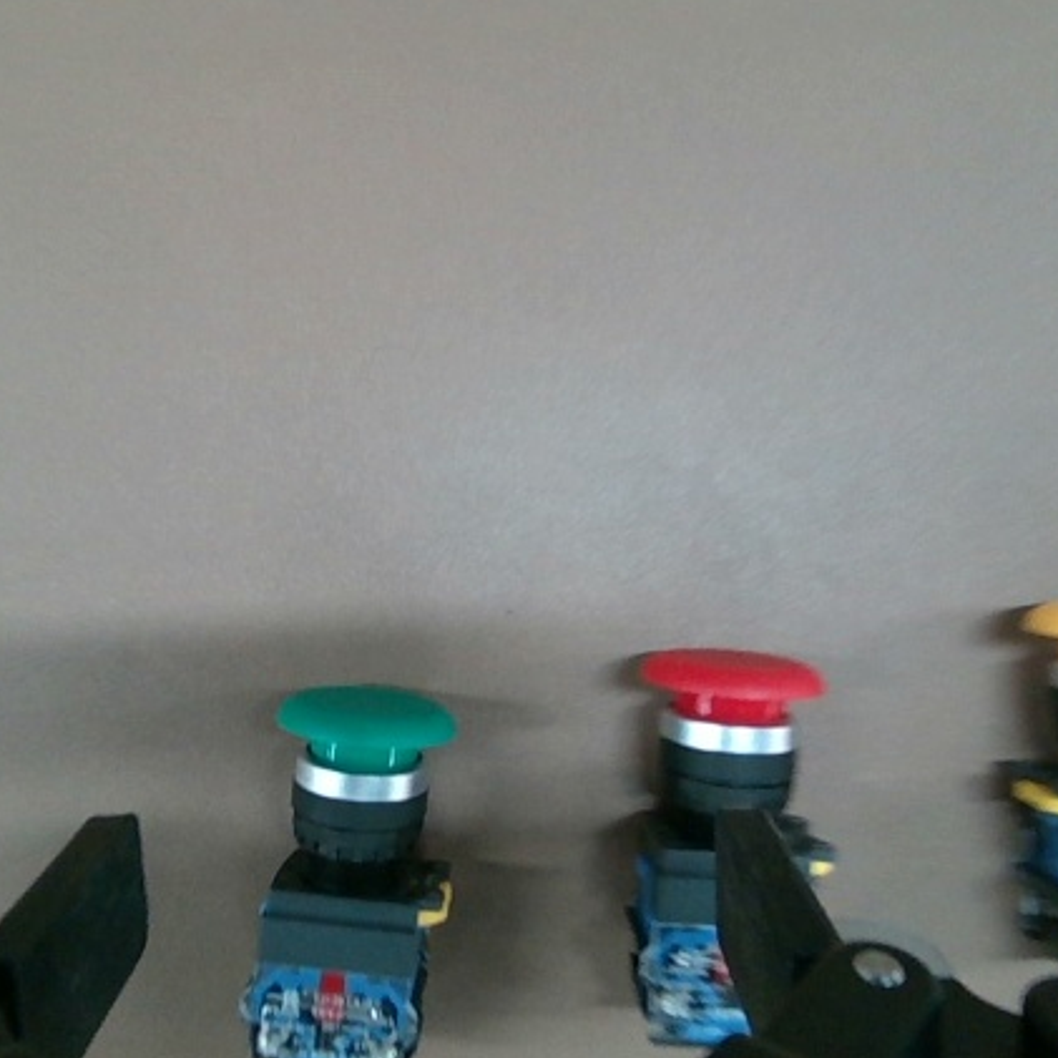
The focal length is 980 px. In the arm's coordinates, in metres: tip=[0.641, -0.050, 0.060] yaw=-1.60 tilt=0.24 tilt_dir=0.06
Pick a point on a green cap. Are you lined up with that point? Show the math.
Green cap: at (363, 727)
Spot straight below the gripper: (450, 765)
Offset right in the image ≈ -0.016 m
Offset up in the image ≈ 0.013 m
Image right, in the arm's axes = (cos(yaw), sin(yaw)) = (cos(-1.60), sin(-1.60)) = (-0.029, -1.000)
Image up, in the arm's axes = (-sin(yaw), cos(yaw)) = (1.000, -0.029)
Move = offset right × image right + offset up × image up = -0.016 × (-0.029, -1.000) + 0.013 × (1.000, -0.029) = (0.013, 0.016) m
New position = tip + move = (0.641, -0.050) + (0.013, 0.016) = (0.654, -0.034) m
Length of the move = √(0.013² + 0.016²) = 0.021 m
Lined up (within 0.02 m)? 0.021 ≥ 0.02, so no
